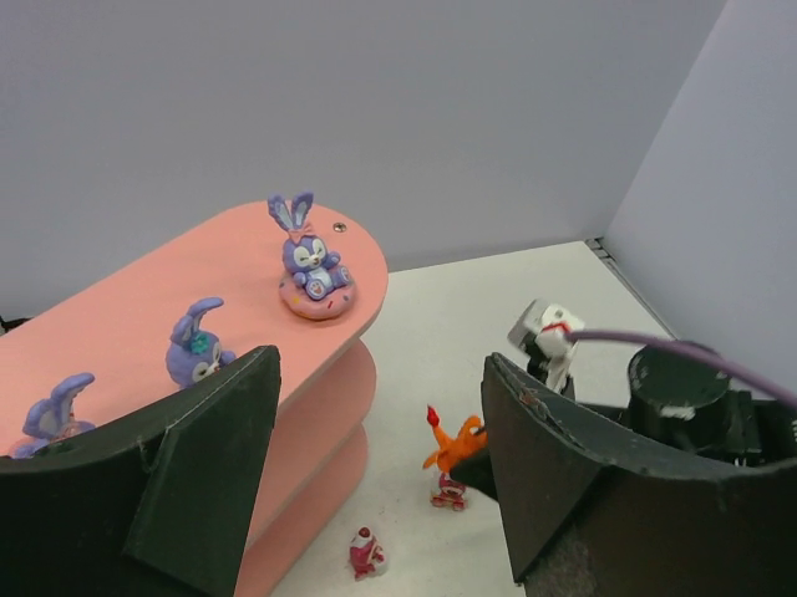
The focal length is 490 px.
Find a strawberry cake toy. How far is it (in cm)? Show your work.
Position in the image: (366, 554)
Opposite edges: (348, 558), (382, 547)
Size in pixels = √((382 − 348)² + (558 − 547)²) = 36 px
True size ≈ 4.0 cm
Distance from the camera = focal length × true size ÷ size in pixels = 490 × 4.0 ÷ 36 = 54.4 cm
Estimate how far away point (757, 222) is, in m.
0.794
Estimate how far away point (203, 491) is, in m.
0.093
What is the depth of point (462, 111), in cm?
77.1
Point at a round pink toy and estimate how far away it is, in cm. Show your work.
Position in the image: (316, 286)
Opposite edges: (305, 193), (321, 319)
Size in pixels = √((321 − 305)² + (319 − 193)²) = 127 px
True size ≈ 9.7 cm
Distance from the camera = focal length × true size ÷ size in pixels = 490 × 9.7 ÷ 127 = 37.4 cm
